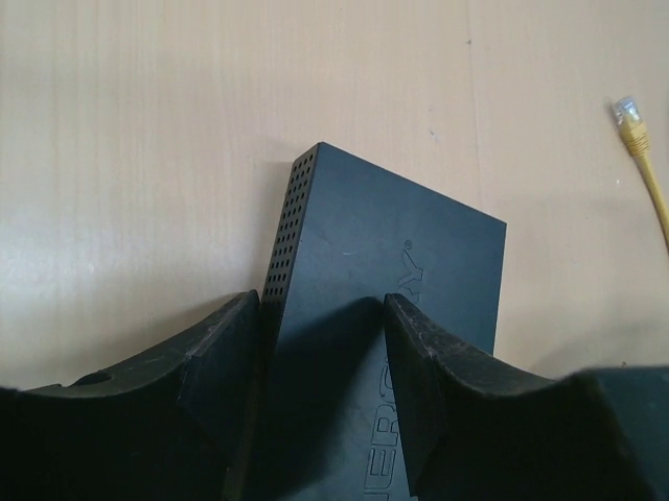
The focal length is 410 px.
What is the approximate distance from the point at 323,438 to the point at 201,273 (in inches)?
2.78

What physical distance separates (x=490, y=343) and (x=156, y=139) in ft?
0.51

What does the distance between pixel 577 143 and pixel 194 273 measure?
253 mm

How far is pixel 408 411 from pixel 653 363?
0.27 metres

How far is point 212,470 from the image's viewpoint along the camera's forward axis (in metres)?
0.10

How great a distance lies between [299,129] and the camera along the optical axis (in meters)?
0.17

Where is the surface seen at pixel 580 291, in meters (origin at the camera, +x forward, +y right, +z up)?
(0.250, 0.150, -0.022)

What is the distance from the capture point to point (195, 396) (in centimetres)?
8.4

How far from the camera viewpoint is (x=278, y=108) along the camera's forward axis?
0.17m

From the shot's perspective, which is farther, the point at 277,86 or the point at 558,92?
the point at 558,92

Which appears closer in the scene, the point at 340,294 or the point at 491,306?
the point at 340,294

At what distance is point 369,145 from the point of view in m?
0.19

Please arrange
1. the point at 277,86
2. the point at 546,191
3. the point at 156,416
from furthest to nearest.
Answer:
the point at 546,191, the point at 277,86, the point at 156,416

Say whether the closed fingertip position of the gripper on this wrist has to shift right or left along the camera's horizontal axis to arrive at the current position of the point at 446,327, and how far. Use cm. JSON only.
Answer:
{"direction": "right", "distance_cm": 4.9}

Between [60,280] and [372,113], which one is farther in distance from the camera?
[372,113]

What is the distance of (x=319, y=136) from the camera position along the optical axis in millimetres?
175

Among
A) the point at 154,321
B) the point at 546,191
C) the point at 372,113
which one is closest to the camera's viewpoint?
the point at 154,321

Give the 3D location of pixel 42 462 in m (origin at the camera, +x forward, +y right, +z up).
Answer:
(0.046, -0.033, -0.023)

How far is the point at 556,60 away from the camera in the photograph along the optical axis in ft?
0.87

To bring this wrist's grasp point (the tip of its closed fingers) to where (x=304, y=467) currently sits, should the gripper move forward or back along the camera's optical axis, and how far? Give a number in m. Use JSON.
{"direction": "back", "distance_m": 0.020}

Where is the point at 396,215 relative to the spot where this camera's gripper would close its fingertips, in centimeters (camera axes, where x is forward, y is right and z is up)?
(0.4, 2.8, 3.2)

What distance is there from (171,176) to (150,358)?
79 millimetres

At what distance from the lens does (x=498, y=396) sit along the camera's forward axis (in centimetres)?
4.6

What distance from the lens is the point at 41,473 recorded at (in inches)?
1.80

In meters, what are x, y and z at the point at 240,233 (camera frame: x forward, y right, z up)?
(0.155, -0.037, 0.009)

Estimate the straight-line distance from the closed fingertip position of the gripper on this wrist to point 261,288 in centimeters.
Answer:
2.4
